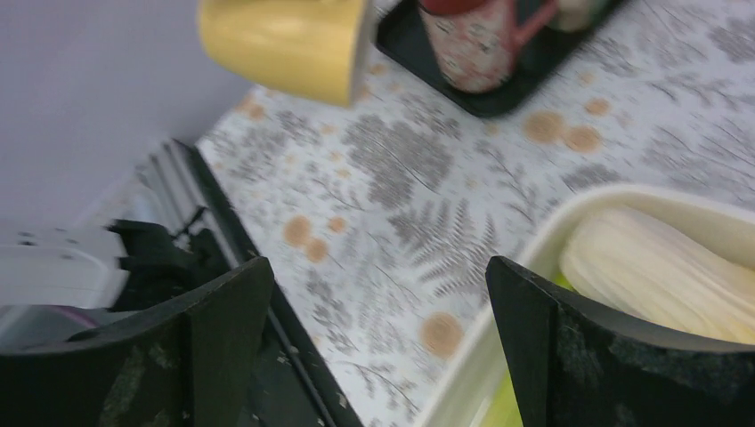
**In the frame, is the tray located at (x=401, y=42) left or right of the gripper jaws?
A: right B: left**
A

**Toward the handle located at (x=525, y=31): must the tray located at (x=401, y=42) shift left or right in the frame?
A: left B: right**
B

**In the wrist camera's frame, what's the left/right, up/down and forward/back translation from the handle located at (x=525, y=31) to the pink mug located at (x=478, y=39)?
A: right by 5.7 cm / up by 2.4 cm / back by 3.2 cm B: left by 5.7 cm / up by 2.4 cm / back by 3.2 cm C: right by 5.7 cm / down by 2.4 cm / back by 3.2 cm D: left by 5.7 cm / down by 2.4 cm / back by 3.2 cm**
D

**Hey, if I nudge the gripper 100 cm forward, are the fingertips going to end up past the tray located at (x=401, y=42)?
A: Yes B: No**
A

